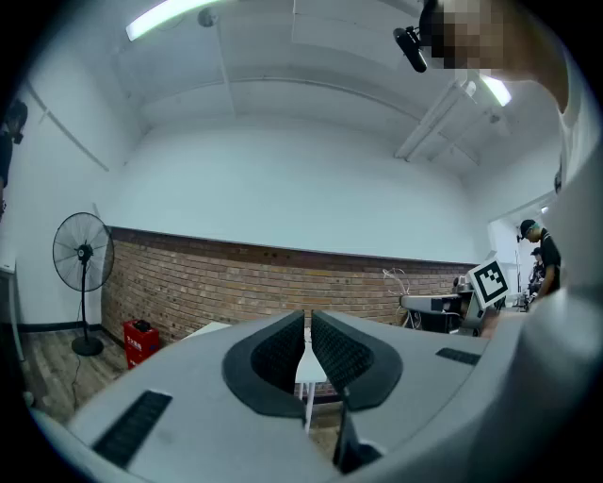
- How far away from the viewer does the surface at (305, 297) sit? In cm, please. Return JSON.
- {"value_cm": 112.2}
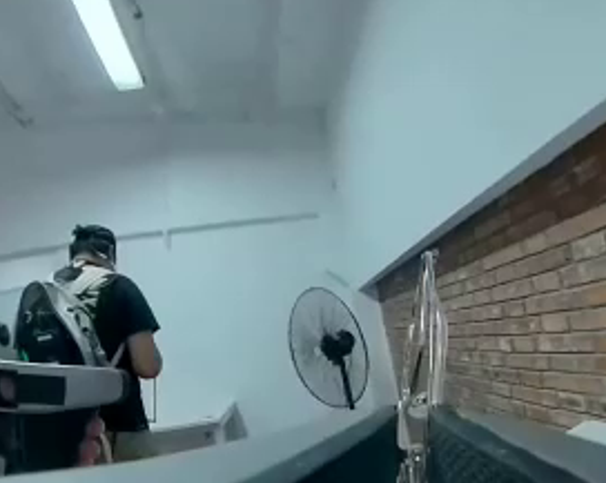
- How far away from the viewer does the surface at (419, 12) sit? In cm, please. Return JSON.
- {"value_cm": 101.6}
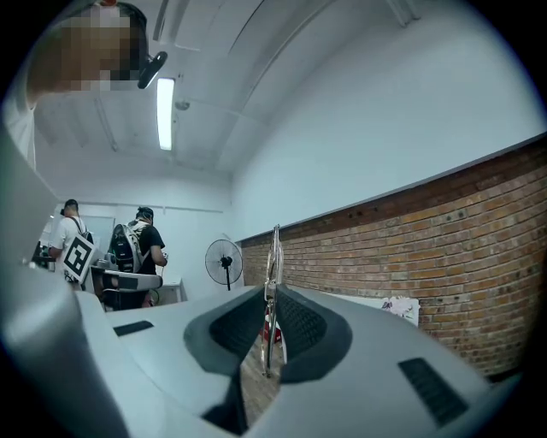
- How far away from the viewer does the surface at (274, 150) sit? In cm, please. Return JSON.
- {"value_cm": 154.1}
